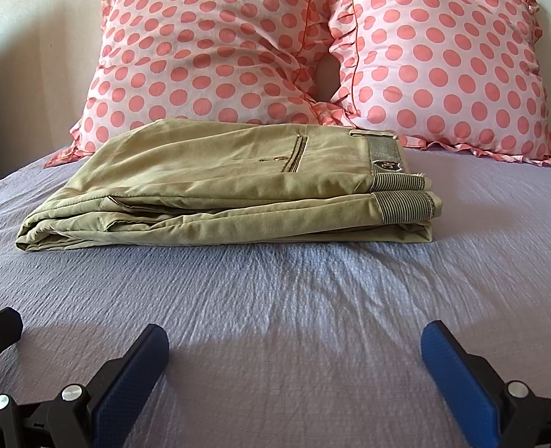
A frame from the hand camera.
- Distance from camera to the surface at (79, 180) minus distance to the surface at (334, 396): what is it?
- 14.8 cm
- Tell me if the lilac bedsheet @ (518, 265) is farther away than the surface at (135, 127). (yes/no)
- no
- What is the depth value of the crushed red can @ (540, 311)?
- not found
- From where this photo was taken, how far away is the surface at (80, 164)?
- 39.6 cm
